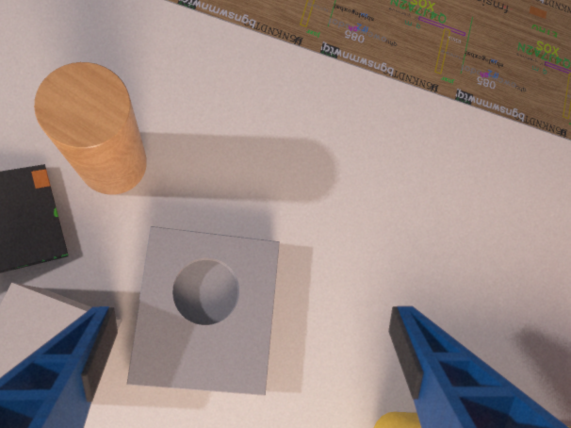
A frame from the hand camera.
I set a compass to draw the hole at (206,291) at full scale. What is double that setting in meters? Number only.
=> 0.034
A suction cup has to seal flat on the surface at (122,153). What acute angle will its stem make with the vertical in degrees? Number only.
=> 90
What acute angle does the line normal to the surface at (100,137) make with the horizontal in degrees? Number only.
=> 89
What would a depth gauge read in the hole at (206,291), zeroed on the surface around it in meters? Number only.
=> 0.010
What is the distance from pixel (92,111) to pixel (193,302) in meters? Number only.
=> 0.111
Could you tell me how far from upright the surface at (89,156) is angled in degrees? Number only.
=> 0
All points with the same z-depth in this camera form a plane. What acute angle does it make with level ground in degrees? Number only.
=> 16
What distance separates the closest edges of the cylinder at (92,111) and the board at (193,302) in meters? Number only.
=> 0.026
